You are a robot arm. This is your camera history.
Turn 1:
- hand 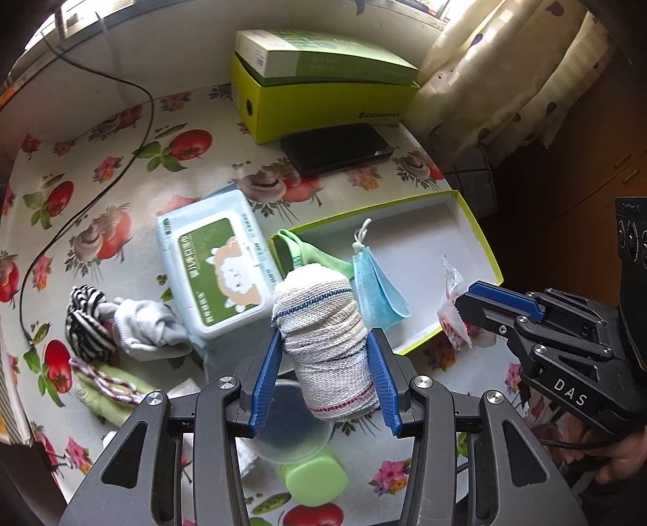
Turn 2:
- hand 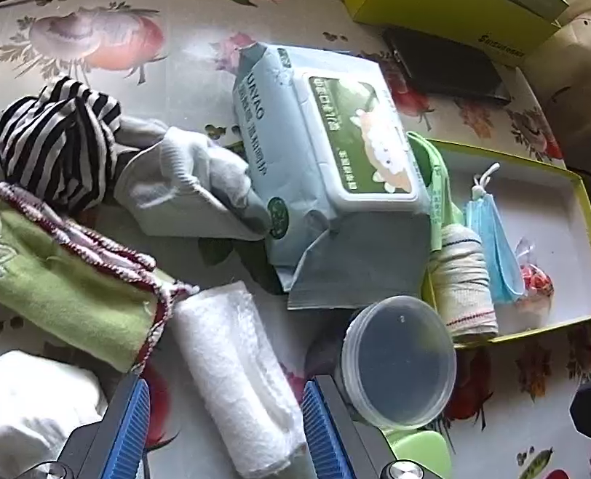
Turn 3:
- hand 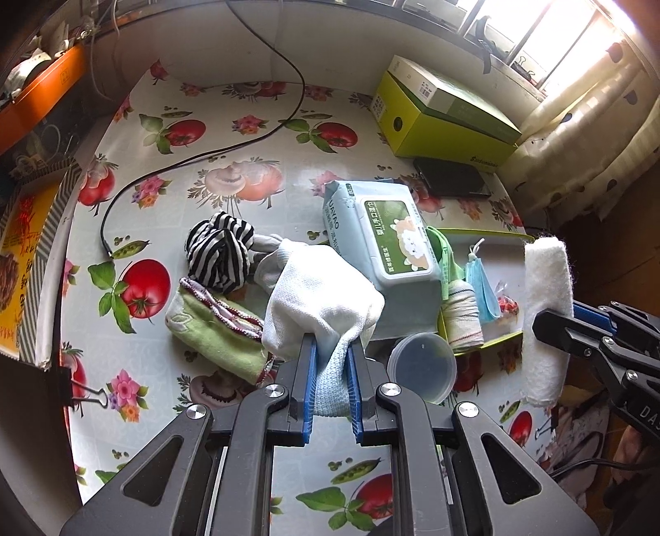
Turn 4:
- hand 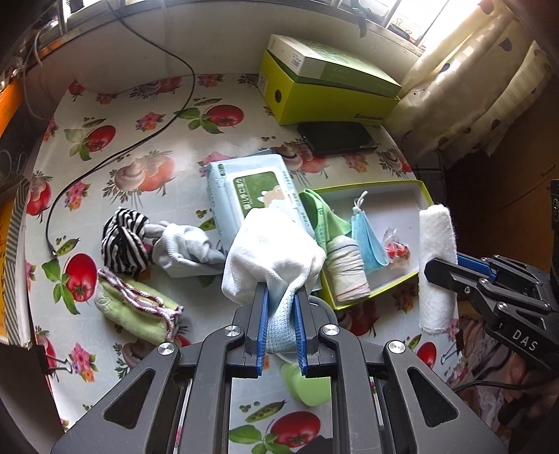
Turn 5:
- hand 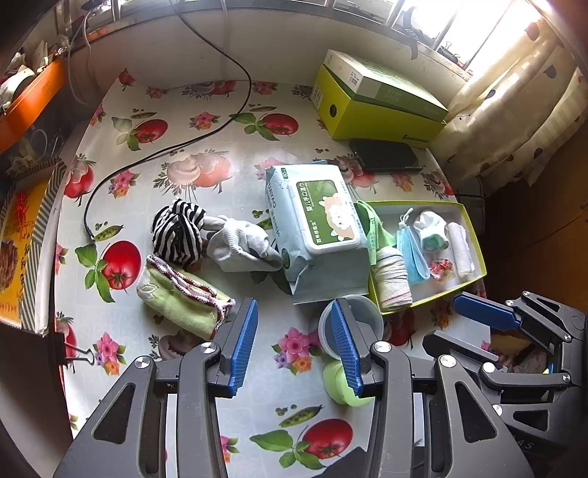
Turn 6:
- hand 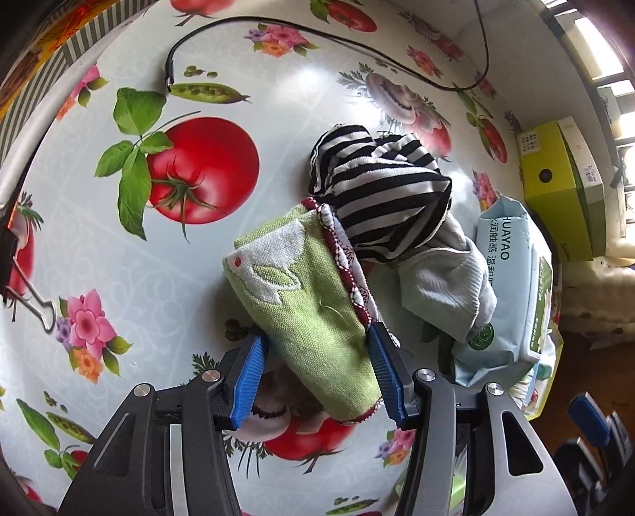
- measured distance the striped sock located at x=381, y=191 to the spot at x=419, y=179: 2cm
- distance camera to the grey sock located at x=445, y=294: 13cm
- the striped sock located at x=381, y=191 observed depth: 10cm
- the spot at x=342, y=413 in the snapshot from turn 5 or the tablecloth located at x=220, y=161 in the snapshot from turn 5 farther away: the tablecloth located at x=220, y=161 in the snapshot from turn 5
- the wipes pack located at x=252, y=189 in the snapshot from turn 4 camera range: 22cm
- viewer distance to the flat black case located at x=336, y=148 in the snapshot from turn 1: 33cm
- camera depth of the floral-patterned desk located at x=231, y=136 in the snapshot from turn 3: 32cm
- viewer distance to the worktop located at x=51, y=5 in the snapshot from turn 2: 28cm
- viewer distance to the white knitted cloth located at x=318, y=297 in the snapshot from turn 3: 12cm
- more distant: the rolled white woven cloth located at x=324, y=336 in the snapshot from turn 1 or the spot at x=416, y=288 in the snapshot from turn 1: the spot at x=416, y=288 in the snapshot from turn 1
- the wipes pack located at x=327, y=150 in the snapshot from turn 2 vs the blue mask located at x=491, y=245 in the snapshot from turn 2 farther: the blue mask
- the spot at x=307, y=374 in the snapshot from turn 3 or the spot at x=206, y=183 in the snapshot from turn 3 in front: the spot at x=307, y=374 in the snapshot from turn 3
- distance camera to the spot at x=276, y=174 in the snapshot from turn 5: 26cm
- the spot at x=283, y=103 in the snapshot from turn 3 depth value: 37cm
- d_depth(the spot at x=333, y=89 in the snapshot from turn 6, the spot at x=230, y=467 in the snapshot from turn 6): 3cm
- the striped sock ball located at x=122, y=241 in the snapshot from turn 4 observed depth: 18cm
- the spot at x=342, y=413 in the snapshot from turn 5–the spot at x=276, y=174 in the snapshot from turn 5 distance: 31cm
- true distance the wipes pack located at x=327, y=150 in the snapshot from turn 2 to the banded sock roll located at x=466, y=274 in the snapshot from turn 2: 13cm
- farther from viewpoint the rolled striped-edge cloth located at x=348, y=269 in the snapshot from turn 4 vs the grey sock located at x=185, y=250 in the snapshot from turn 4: the rolled striped-edge cloth
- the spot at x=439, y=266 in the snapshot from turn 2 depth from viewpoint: 30cm
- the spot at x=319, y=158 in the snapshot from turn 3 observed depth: 34cm
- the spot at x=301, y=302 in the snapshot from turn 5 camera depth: 24cm
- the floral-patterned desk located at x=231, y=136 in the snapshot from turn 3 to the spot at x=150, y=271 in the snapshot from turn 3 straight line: 23cm
